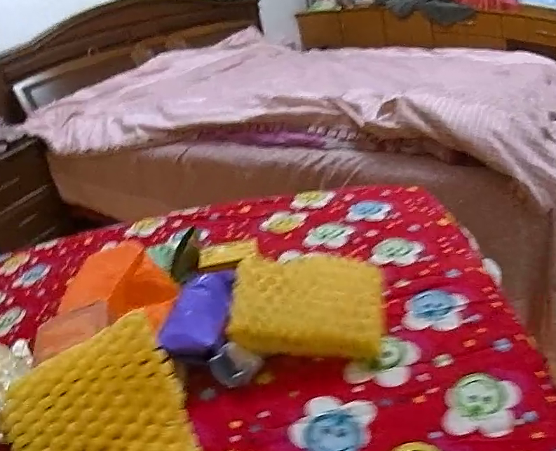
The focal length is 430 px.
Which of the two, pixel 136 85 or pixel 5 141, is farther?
pixel 136 85

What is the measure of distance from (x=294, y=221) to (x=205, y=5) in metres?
2.73

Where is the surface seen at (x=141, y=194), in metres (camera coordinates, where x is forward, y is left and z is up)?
(1.350, 0.431, 0.112)

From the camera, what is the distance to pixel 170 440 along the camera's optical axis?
140 mm

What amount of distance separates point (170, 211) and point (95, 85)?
3.853ft

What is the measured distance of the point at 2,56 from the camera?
1.72 metres

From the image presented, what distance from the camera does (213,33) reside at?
265.3 cm

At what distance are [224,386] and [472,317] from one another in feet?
0.47

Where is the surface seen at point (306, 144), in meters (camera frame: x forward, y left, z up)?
(0.939, -0.064, 0.178)

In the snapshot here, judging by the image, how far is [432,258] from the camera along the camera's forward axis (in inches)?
11.56

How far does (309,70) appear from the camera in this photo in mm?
1701

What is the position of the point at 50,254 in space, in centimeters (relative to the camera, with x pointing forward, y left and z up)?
(40.8, 23.4, -2.1)

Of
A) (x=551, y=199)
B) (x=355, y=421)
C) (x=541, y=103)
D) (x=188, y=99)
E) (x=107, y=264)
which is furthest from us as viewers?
(x=188, y=99)

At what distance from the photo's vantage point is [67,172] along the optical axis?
1.63 m

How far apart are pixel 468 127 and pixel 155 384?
695 mm

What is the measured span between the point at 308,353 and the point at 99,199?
5.003ft

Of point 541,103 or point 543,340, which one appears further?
point 541,103

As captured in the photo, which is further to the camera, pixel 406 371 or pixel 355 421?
pixel 406 371

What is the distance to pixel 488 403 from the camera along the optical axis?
0.17m

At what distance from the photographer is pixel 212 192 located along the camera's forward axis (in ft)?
3.71

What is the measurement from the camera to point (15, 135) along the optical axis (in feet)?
5.43

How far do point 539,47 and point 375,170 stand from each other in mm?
2424

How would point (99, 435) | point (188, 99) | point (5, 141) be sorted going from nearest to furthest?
point (99, 435) < point (188, 99) < point (5, 141)
